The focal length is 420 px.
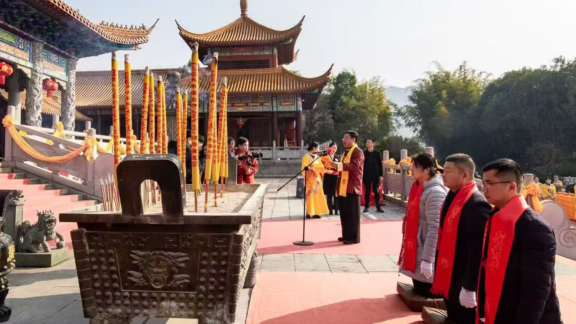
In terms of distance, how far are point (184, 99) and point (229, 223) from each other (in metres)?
1.94

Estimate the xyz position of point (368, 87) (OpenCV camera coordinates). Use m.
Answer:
(6.89, -6.68, 38.35)

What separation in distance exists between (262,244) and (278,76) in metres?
18.3

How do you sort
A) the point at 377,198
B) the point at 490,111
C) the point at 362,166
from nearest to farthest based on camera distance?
the point at 362,166
the point at 377,198
the point at 490,111

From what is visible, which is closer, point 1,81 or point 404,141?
point 1,81

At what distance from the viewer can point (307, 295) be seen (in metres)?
4.08

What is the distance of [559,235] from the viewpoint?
20.3ft

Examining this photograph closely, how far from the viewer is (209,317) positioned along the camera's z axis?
219 cm

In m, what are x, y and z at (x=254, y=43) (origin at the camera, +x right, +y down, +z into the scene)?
(-2.03, -6.82, 24.11)

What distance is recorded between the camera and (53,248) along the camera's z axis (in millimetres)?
5076

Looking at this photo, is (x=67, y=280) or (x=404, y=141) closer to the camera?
(x=67, y=280)

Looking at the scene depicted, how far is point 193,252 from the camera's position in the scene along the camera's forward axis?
219cm

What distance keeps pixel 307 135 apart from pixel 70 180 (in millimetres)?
30816

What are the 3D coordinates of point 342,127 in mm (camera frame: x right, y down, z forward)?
(4272, -2846, 35351)

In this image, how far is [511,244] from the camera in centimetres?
232

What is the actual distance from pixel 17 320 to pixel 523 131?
34.5 metres

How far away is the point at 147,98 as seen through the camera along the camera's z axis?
10.6 ft

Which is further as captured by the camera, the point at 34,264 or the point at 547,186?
the point at 547,186

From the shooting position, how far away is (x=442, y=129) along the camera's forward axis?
119 ft

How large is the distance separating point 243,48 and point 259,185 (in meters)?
21.1

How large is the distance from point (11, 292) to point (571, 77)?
121 ft

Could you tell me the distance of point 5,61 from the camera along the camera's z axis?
33.6 ft

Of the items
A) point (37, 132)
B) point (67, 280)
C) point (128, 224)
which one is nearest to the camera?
point (128, 224)
